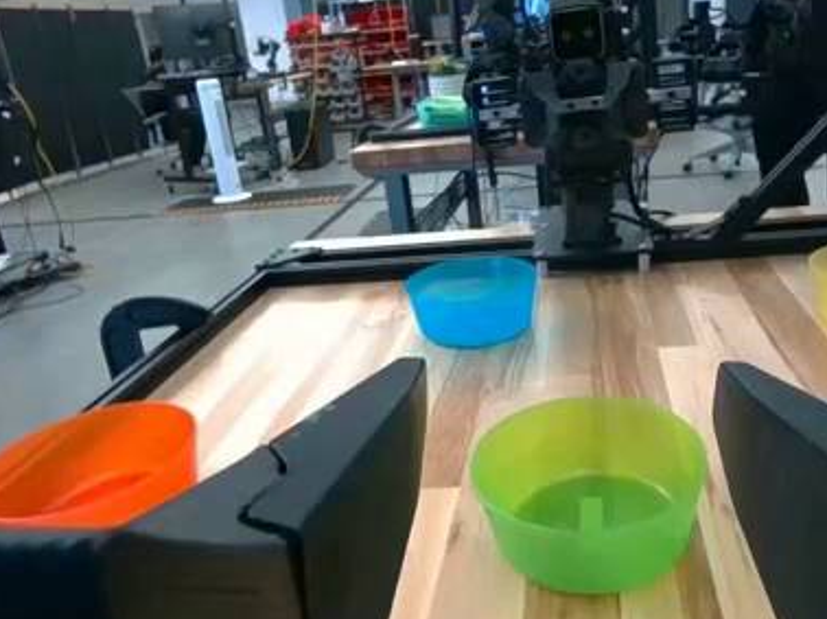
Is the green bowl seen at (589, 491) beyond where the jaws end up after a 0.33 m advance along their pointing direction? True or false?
False.
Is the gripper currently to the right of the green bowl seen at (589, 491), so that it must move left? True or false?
False.
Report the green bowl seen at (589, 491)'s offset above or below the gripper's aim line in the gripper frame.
0.201 m down.
